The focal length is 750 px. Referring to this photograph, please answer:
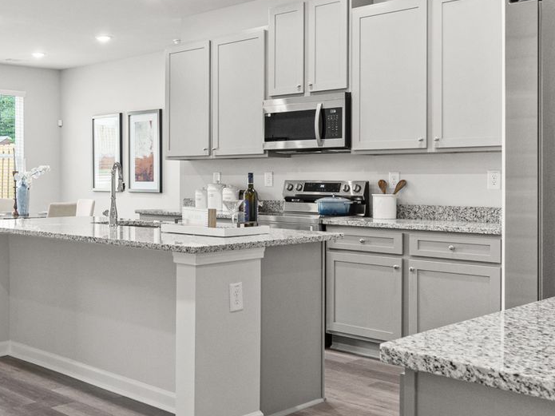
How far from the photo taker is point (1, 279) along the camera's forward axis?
4574mm

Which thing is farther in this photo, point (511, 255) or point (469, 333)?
point (511, 255)

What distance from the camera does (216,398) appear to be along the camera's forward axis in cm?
330

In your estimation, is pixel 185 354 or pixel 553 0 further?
pixel 185 354

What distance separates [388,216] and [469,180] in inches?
23.3

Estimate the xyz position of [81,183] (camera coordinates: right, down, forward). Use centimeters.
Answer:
(-262, -33, 962)

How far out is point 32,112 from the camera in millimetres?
9591

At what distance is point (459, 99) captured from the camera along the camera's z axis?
5.04 m

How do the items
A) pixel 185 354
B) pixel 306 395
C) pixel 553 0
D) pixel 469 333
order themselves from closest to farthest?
pixel 469 333, pixel 553 0, pixel 185 354, pixel 306 395

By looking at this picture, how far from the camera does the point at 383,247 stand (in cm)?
512

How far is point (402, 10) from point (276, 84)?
1116 millimetres

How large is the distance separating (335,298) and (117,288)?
1.96 metres

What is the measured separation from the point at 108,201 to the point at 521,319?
27.8 ft

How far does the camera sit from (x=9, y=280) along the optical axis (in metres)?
4.60

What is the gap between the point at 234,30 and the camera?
666 centimetres

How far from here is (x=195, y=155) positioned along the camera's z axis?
658 centimetres

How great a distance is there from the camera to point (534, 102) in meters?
2.03

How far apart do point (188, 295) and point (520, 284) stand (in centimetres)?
148

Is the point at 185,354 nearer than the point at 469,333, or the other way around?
the point at 469,333

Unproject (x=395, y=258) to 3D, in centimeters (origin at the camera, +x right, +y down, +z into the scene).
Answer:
(72, 32, 506)

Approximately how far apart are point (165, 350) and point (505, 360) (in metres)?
2.72

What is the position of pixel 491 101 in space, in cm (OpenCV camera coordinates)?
(126, -66, 490)

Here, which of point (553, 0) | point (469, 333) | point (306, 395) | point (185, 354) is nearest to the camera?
point (469, 333)
